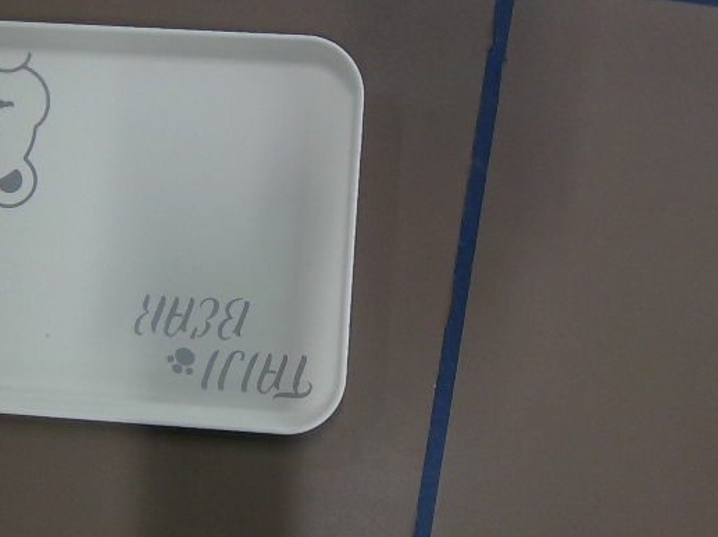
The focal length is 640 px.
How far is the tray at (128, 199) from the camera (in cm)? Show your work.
True size ≈ 22.5 cm
Opposite edges: (115, 421), (133, 28)
Size in the image = sqrt((133 - 115)^2 + (421 - 28)^2) = 393 px
Distance from the camera = focal length * true size / size in the image = 640 * 22.5 / 393 = 36.6 cm
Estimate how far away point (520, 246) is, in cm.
36.5
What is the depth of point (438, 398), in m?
0.366
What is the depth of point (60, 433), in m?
0.373
